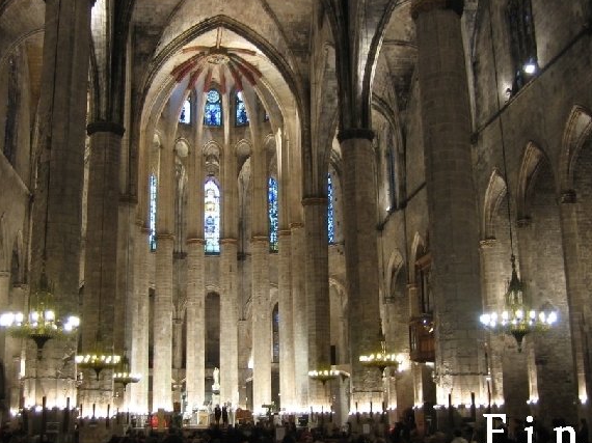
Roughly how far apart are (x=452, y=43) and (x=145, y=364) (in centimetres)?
2624

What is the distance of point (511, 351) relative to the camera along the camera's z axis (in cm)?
2716

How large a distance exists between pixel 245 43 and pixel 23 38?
1492 cm

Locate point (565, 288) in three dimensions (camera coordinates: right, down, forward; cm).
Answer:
(896, 225, 2549)

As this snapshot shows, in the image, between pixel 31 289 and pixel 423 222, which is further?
pixel 423 222

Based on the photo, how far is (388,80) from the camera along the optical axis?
37070mm

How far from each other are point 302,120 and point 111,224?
14.5m

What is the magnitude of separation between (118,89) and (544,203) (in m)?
15.7

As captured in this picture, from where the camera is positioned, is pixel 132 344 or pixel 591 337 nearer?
pixel 591 337

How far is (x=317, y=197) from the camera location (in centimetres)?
3668

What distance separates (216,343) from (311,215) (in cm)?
1734

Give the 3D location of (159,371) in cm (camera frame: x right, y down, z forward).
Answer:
(-738, 815, 4062)

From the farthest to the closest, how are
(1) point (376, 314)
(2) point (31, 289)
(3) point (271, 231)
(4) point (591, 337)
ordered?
(3) point (271, 231) > (1) point (376, 314) > (4) point (591, 337) > (2) point (31, 289)

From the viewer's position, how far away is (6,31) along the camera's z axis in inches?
1089

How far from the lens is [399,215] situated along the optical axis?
3859 cm

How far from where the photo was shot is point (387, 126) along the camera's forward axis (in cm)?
3992

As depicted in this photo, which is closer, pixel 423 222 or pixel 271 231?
pixel 423 222

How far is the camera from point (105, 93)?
1075 inches

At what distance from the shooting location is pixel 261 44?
38336 millimetres

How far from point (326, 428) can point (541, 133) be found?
13437 mm

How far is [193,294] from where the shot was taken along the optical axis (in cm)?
4253

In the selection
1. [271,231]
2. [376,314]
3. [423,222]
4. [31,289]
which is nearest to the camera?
[31,289]

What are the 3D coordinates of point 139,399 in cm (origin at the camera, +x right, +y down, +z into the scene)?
(-822, 940, 3944)
